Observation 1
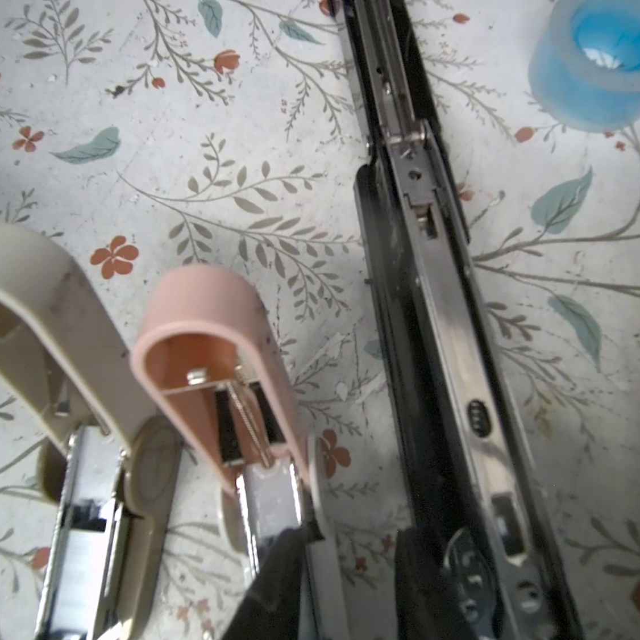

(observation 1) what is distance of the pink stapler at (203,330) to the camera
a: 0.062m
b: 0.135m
a
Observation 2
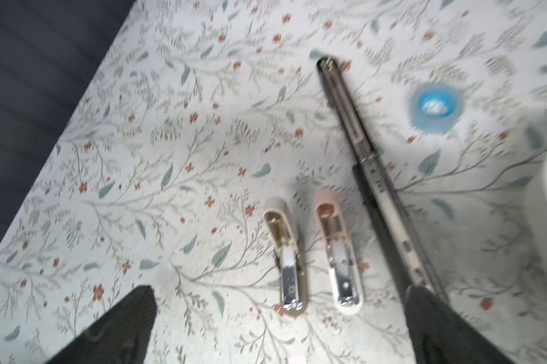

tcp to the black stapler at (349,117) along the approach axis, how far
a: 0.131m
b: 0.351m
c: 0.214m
c
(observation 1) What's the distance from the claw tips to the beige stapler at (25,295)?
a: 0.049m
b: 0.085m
b
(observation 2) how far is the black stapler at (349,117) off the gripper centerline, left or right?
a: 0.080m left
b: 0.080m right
b
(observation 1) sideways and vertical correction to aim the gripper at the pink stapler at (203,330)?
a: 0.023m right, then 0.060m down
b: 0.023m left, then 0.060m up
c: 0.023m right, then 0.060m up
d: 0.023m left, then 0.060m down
b
